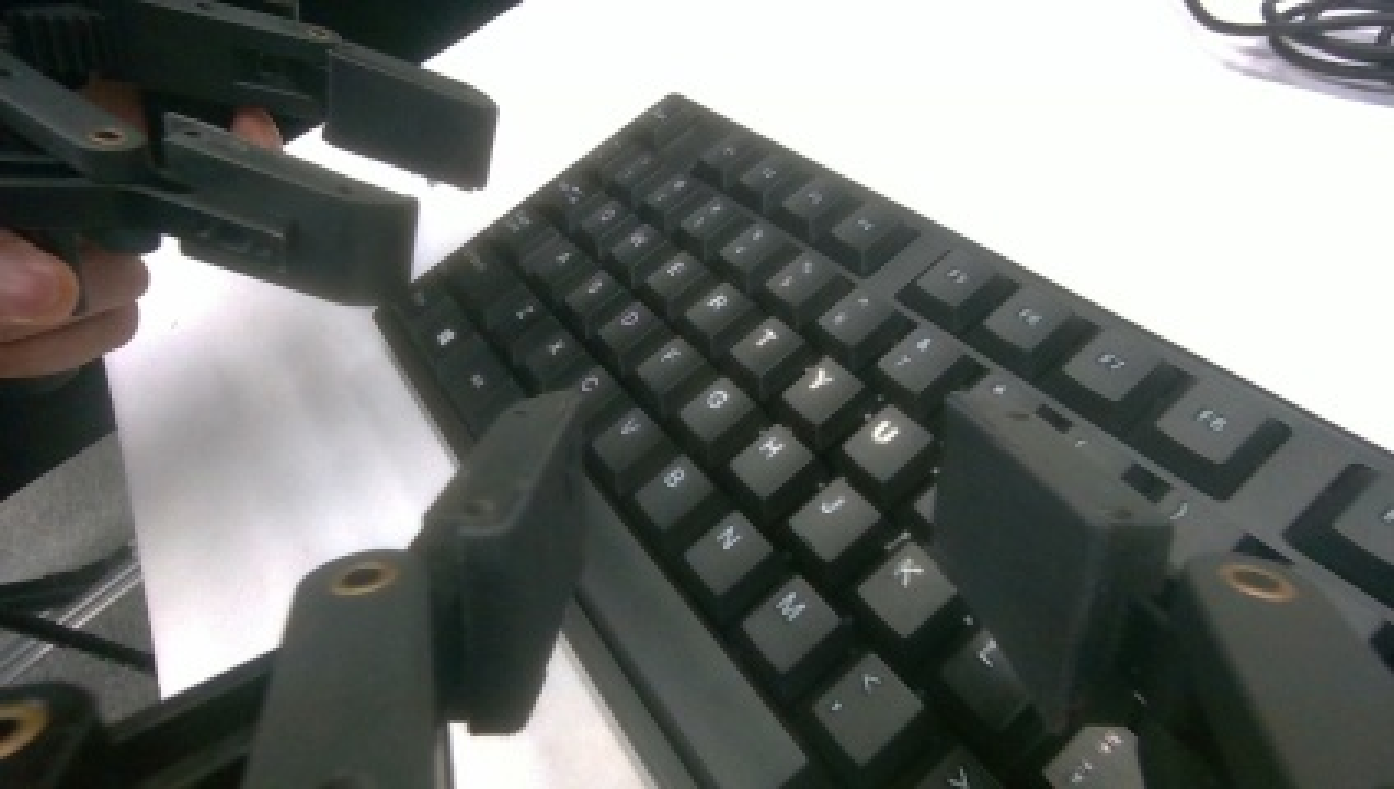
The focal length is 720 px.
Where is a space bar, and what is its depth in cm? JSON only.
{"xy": [738, 747], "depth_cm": 11.9}
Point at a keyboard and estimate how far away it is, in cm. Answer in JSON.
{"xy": [767, 320], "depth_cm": 16.8}
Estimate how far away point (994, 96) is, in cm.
22.8
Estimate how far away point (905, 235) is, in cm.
17.4
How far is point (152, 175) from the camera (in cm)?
11.4
